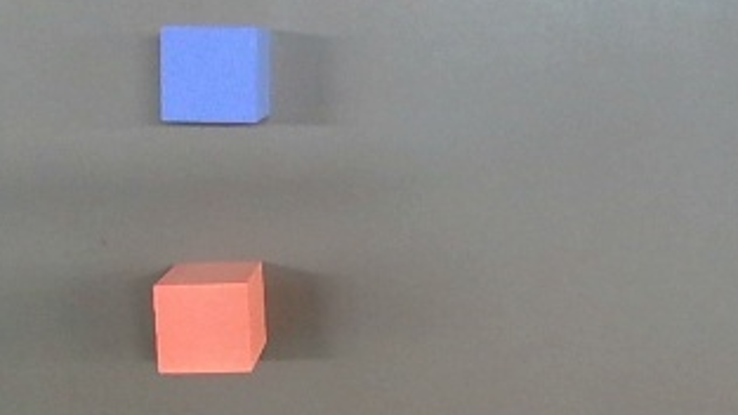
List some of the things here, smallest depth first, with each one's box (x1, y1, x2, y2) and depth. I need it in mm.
blue cube: [160, 26, 271, 125], 568 mm
orange cube: [153, 262, 266, 375], 590 mm

